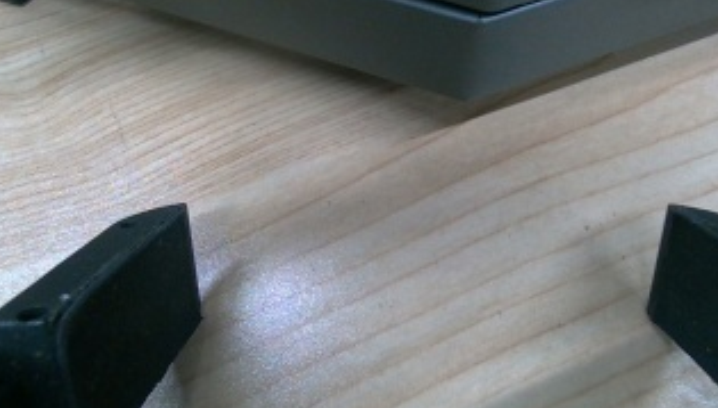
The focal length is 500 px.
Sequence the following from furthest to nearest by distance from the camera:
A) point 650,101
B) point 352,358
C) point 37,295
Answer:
point 650,101 > point 352,358 > point 37,295

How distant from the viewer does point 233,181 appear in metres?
0.148

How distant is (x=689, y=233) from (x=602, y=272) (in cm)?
4.8

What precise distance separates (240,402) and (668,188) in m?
0.136

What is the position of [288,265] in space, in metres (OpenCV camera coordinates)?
(-0.019, 0.017, 0.136)

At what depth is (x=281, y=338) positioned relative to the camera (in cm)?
12.7

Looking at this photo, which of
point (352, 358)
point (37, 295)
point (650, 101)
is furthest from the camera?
point (650, 101)

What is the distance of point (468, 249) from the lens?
5.43 inches

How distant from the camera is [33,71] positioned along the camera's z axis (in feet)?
0.553

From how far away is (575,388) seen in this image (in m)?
0.118

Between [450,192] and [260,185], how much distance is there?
2.21 inches

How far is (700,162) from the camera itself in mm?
149

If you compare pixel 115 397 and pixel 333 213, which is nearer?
pixel 115 397

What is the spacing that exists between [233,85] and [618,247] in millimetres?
129

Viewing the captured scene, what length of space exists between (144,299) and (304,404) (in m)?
0.054

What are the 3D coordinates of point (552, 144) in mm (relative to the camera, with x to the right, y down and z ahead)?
(61, -19, 153)

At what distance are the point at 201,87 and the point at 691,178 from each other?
0.517 ft

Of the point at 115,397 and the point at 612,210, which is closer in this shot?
the point at 115,397

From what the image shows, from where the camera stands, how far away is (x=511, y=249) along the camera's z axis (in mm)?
138

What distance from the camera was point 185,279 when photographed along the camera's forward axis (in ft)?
0.313

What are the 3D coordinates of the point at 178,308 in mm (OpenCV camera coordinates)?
(-33, 19, 92)

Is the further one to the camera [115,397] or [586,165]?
[586,165]

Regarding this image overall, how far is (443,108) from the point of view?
161mm
